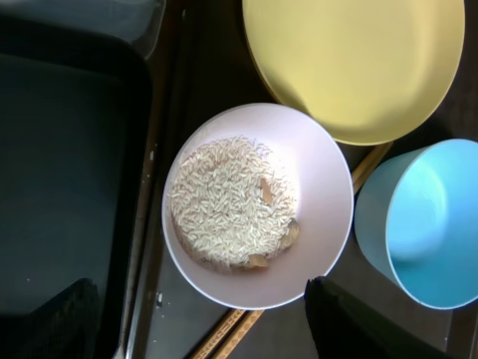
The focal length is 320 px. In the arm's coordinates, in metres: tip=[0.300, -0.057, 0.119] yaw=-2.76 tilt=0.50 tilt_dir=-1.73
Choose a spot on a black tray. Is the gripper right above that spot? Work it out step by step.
Black tray: at (15, 96)
Spot straight below the gripper: (148, 224)
Offset right in the image ~ -0.081 m
Offset up in the image ~ 0.081 m
Image right, in the arm's axes = (cos(yaw), sin(yaw)) = (cos(-2.76), sin(-2.76)) = (-0.928, -0.372)
Image up, in the arm's axes = (-sin(yaw), cos(yaw)) = (0.372, -0.928)
Move = offset right * image right + offset up * image up = -0.081 * (-0.928, -0.372) + 0.081 * (0.372, -0.928) = (0.105, -0.045) m
Goal = tip + move = (0.300, -0.057) + (0.105, -0.045) = (0.405, -0.102) m
Length of the move = sqrt(0.105**2 + (-0.045)**2) = 0.114 m
Lined up (within 0.02 m)? 0.114 >= 0.02, so no
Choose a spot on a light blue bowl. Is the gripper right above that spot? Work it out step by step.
Light blue bowl: at (435, 218)
Spot straight below the gripper: (148, 224)
Offset right in the image ~ 0.246 m
Offset up in the image ~ -0.003 m
Image right, in the arm's axes = (cos(yaw), sin(yaw)) = (cos(-2.76), sin(-2.76)) = (-0.928, -0.372)
Image up, in the arm's axes = (-sin(yaw), cos(yaw)) = (0.372, -0.928)
Move = offset right * image right + offset up * image up = 0.246 * (-0.928, -0.372) + (-0.003) * (0.372, -0.928) = (-0.229, -0.089) m
Goal = tip + move = (0.300, -0.057) + (-0.229, -0.089) = (0.071, -0.146) m
Length of the move = sqrt((-0.229)**2 + (-0.089)**2) = 0.246 m
Lined up (within 0.02 m)? 0.246 >= 0.02, so no
